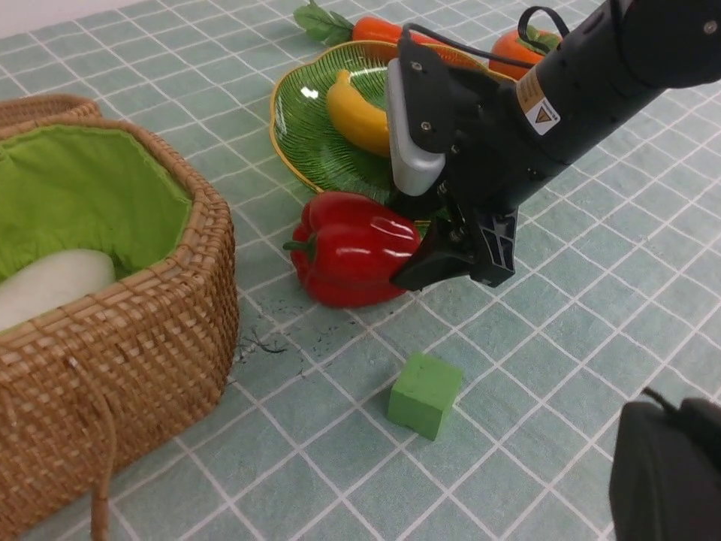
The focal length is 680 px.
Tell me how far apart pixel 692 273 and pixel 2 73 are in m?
0.68

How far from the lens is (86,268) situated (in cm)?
43.9

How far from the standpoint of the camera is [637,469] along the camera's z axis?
0.326 feet

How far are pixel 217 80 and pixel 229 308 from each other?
398 millimetres

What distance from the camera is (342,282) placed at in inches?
17.61

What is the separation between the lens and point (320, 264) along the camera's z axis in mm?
442

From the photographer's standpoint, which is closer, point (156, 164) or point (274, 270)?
point (156, 164)

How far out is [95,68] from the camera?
71.9 cm

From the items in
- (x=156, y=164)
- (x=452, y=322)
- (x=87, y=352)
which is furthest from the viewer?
(x=452, y=322)

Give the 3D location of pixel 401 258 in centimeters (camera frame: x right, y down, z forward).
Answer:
(2.7, -0.8, 43.9)

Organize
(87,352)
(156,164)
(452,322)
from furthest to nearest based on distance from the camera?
(452,322), (156,164), (87,352)

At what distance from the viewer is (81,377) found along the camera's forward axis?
1.066ft

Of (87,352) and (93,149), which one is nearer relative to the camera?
(87,352)

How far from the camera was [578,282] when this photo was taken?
1.803 ft

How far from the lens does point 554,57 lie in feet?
1.19

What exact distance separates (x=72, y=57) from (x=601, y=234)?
561 mm

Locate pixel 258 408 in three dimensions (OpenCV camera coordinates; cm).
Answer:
(-6.5, 8.8, 43.9)

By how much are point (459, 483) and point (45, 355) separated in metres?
0.24

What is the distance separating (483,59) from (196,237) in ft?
1.63

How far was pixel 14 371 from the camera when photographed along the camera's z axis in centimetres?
30.2

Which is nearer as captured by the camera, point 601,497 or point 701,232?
point 601,497

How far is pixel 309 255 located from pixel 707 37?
263 mm

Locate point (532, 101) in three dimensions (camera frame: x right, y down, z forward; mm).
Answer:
(95, -93, 369)
